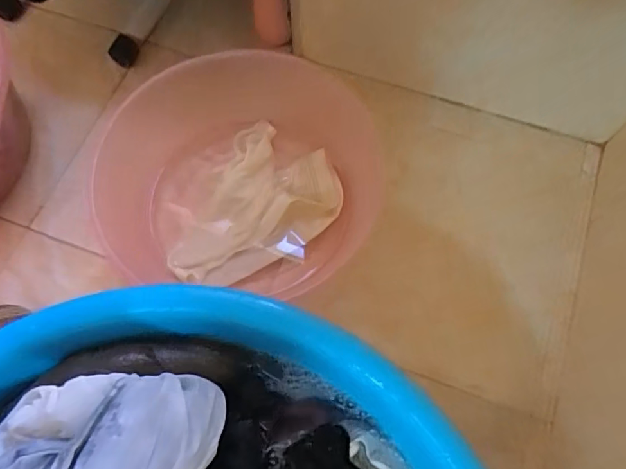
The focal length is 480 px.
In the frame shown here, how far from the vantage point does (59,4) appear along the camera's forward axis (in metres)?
0.685

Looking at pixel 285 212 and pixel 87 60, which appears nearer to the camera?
pixel 285 212

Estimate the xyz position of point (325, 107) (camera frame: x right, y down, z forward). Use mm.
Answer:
(15, -153, 573)

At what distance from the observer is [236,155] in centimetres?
55.4

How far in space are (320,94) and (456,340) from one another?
32.4 centimetres

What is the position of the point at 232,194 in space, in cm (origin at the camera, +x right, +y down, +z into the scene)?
(-9.1, -4.5, 53.6)

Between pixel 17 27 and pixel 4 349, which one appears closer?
pixel 4 349

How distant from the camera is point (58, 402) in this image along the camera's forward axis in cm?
32.8

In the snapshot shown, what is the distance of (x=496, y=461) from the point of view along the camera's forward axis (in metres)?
0.476

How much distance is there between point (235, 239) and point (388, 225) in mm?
180

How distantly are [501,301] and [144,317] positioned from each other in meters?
0.388

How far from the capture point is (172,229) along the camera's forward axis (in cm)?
52.2

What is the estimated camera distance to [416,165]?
0.596m

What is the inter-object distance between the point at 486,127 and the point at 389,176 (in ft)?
0.494

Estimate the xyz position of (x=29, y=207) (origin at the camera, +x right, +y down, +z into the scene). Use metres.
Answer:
(-0.338, -0.033, 0.566)

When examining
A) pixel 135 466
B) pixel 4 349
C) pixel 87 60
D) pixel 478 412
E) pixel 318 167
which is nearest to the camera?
pixel 135 466

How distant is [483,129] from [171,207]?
0.402 m

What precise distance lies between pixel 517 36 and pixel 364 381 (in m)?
0.414

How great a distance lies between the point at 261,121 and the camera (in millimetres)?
577

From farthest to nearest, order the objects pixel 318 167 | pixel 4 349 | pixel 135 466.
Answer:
pixel 318 167 > pixel 4 349 > pixel 135 466

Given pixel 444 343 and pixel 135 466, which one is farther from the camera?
pixel 444 343

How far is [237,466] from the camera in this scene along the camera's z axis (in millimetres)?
338

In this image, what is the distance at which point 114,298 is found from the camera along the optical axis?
1.179ft
